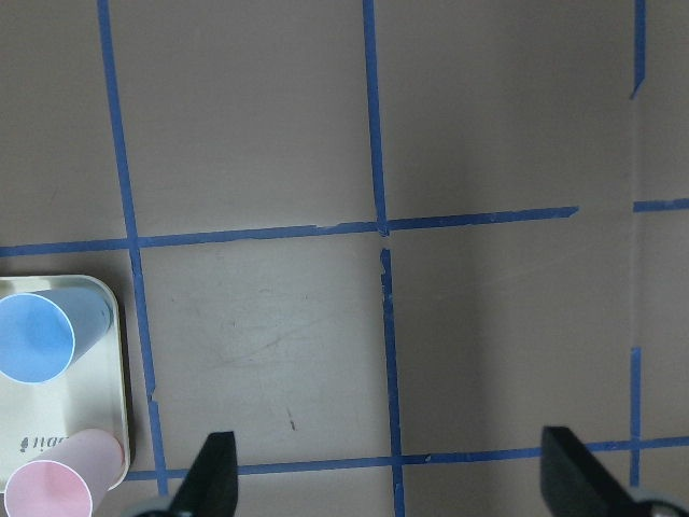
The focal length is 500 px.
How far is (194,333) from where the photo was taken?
1.617 feet

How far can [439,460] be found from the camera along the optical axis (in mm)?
507

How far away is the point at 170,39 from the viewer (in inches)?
17.96

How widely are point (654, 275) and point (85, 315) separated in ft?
1.728

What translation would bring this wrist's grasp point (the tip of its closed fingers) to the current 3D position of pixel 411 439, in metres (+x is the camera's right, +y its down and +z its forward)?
(0.052, 0.124, 0.345)

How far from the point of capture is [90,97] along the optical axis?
0.464m

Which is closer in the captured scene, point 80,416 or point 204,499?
point 204,499

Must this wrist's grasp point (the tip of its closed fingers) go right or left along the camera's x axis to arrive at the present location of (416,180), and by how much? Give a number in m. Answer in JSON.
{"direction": "right", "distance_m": 0.052}

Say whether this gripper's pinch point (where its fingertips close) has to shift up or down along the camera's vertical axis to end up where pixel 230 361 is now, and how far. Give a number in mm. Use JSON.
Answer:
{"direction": "down", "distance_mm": 43}

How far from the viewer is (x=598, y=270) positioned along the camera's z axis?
48.0cm

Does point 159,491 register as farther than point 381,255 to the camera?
Yes

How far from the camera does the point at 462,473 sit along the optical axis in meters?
0.509

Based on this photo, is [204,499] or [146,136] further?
[146,136]

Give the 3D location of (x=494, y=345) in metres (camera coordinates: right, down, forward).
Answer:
(0.145, 0.083, 0.491)

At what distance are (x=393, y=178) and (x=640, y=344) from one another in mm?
292

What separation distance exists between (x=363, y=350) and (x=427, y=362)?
0.213 feet

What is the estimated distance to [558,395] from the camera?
0.497 meters

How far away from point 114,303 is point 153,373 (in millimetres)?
80

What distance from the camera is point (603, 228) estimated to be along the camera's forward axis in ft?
1.558

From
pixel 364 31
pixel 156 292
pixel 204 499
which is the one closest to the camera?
pixel 204 499

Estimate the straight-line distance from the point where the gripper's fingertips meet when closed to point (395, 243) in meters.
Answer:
0.329

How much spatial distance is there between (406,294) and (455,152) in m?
0.142

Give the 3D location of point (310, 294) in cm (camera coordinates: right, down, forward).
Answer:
(-3.6, 3.3, 48.6)

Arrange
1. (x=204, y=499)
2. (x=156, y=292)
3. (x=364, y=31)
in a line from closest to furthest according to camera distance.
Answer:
(x=204, y=499)
(x=364, y=31)
(x=156, y=292)

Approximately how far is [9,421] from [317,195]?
388 millimetres

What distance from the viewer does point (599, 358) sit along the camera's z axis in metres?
0.492

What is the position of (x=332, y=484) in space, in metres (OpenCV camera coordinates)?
(-0.016, 0.229, 0.512)
